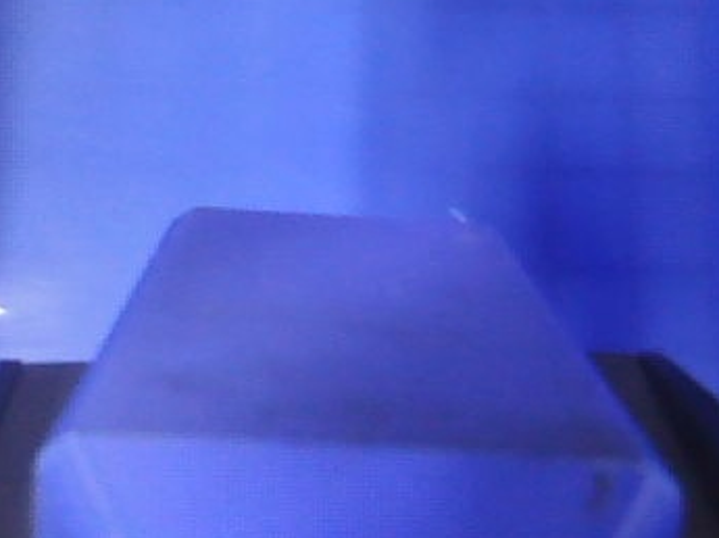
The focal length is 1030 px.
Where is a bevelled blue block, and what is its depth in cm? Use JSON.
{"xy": [336, 457], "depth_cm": 7.1}
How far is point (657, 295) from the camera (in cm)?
36.2
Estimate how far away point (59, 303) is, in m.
0.35
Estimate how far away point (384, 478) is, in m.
0.07
